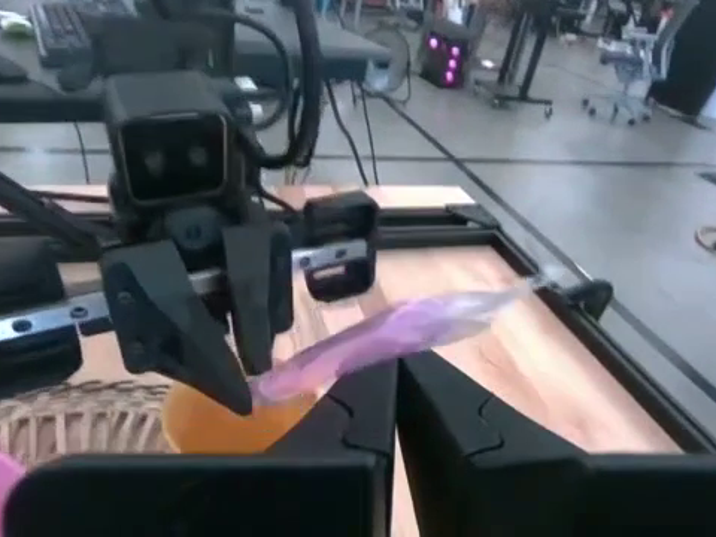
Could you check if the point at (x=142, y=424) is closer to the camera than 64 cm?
Yes.

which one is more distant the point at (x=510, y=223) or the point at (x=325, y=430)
The point at (x=510, y=223).

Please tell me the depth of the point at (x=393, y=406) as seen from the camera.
7.2 cm.

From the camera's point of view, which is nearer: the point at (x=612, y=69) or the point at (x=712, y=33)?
The point at (x=712, y=33).

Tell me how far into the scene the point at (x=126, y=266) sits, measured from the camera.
17.4 cm.

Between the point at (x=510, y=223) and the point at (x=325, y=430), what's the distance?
289.9 cm.

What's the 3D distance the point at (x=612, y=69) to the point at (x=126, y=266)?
709.9 cm.

